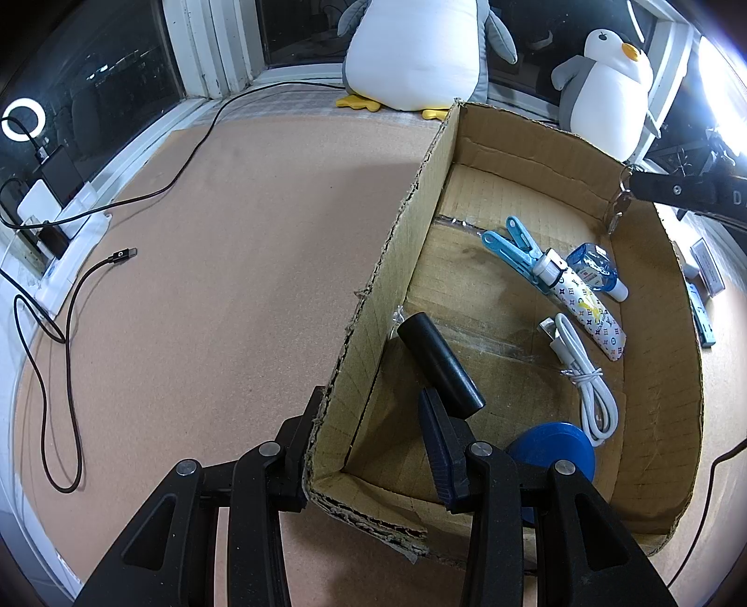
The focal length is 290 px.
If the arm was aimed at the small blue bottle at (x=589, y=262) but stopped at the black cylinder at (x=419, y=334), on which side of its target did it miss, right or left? left
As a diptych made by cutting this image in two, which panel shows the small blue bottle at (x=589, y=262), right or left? right
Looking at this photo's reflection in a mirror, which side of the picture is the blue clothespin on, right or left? left
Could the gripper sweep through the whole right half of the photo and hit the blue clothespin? yes
